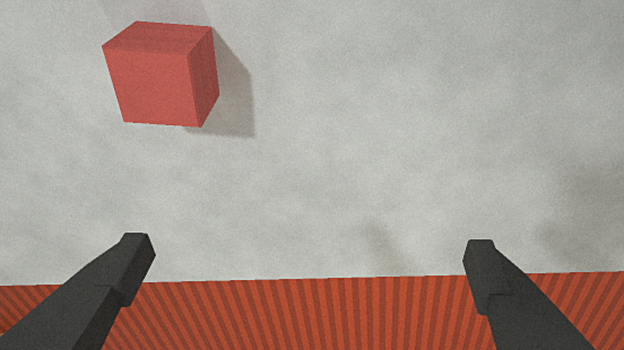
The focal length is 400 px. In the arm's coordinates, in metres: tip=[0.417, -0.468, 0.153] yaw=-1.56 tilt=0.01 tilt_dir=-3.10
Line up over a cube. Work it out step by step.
Cube: at (163, 72)
Spot straight below the gripper: (326, 63)
Error right in the picture ≈ -0.076 m
Error up in the picture ≈ 0.011 m, ignoring height (the point only appears below the landing spot because of the viewpoint)
Picture right, in the arm's axes = (cos(yaw), sin(yaw)) = (cos(-1.56), sin(-1.56)) = (0.011, -1.000)
Picture up, in the arm's axes = (-sin(yaw), cos(yaw)) = (1.000, 0.011)
Move = error right × picture right + error up × picture up = -0.076 × (0.011, -1.000) + 0.011 × (1.000, 0.011) = (0.010, 0.076) m
Goal = tip + move = (0.417, -0.468) + (0.010, 0.076) = (0.427, -0.392) m
Length of the move = √(0.010² + 0.076²) = 0.077 m
Lined up before the move (within 0.02 m)? 0.077 ≥ 0.02, so no
